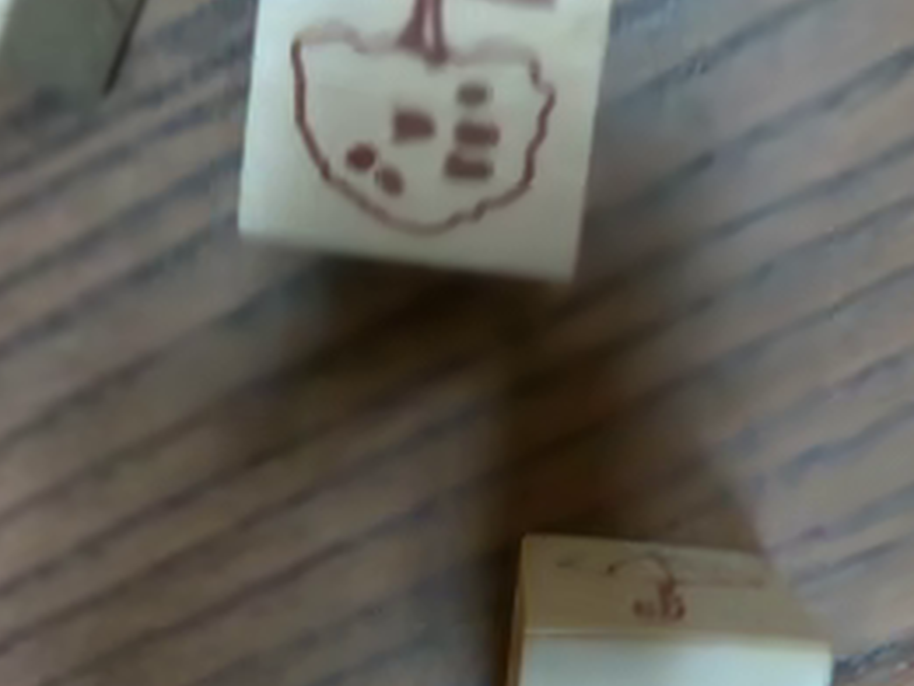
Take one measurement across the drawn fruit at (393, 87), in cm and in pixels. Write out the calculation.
Actual size ≈ 2.2 cm
Endpoints: (295, 87), (555, 87)
Size in pixels = 555 − 295 = 260 px
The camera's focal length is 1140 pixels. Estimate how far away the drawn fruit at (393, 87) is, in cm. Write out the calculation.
Distance from the camera = focal length × actual size ÷ size in pixels = 1140 × 2.2 ÷ 260 = 9.6 cm
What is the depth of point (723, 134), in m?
0.132
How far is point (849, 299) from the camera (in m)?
0.136
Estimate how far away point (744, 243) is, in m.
0.134
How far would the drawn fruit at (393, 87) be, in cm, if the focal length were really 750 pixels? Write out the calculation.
Distance from the camera = focal length × actual size ÷ size in pixels = 750 × 2.2 ÷ 260 = 6.3 cm
